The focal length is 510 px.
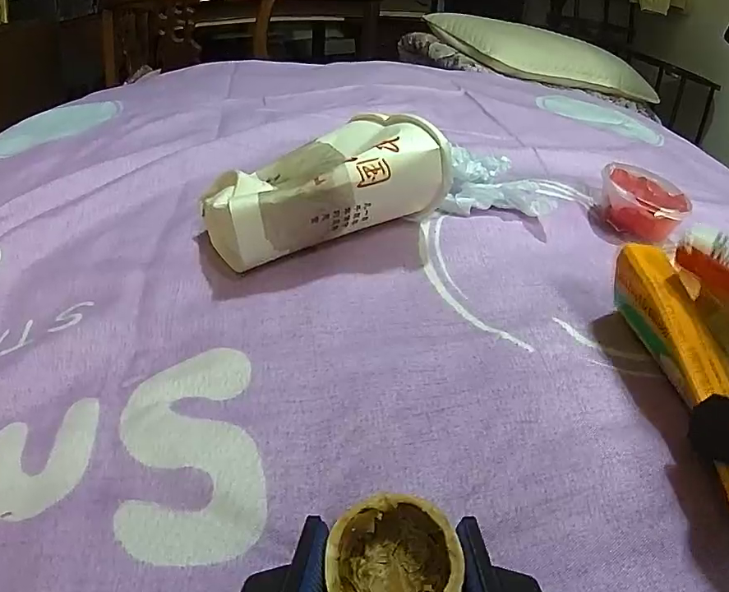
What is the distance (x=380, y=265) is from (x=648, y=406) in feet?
0.376

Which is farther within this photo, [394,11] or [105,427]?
[394,11]

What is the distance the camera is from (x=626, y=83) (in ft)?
4.321

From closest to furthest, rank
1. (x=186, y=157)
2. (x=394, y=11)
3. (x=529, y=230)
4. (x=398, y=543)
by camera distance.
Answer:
(x=398, y=543) → (x=529, y=230) → (x=186, y=157) → (x=394, y=11)

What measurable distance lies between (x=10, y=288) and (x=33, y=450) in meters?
0.103

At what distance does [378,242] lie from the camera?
215 millimetres

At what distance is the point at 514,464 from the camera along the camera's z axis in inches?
5.09

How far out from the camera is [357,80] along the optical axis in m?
0.520

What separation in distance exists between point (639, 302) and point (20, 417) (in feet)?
0.692

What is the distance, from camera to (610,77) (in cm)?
129.8

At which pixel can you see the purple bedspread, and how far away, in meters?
(62, 340), 0.162 meters

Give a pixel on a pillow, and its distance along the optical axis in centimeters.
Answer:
[542, 57], 122.9 centimeters

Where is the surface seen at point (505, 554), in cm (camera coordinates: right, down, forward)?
(3.4, 6.1, 10.7)

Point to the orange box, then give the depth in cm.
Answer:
(694, 373), 12.7 cm

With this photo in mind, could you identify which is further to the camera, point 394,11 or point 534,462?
point 394,11

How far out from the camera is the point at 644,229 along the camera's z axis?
0.801 ft

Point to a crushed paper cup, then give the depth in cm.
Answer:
(325, 192), 17.5 cm

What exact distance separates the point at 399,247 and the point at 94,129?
0.341 m

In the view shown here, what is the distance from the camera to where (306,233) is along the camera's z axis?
0.185m

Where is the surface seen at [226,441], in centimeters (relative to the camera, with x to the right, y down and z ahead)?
(-3.8, 3.9, 13.1)

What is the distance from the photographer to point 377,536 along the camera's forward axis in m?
0.107
